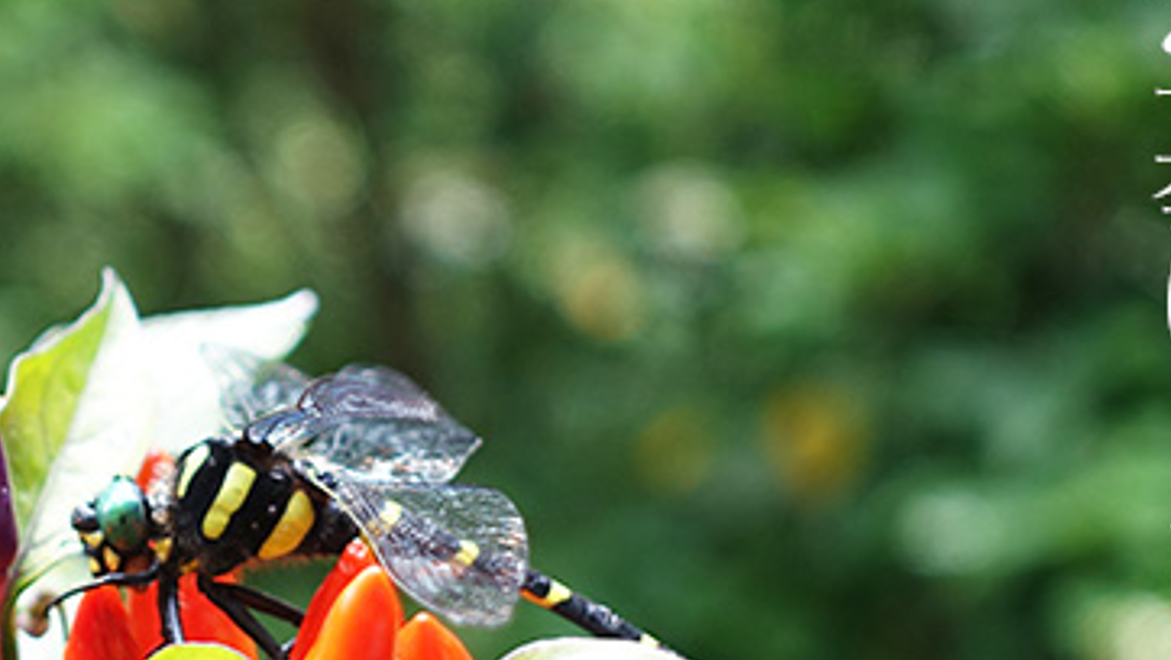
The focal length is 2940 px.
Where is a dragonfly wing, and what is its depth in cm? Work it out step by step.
Pixel: (441, 541)
Edge pixels: (312, 470), (515, 587)
Size in the image = √((515 - 312)² + (587 - 470)²) = 234 px
Physical size ≈ 2.0 cm
Distance = focal length × physical size / size in the image = 2940 × 2.0 / 234 = 25.1 cm
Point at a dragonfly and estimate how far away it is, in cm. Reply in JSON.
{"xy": [412, 535], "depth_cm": 25.2}
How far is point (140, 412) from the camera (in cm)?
27.4
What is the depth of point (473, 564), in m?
0.250
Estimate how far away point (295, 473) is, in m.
0.255
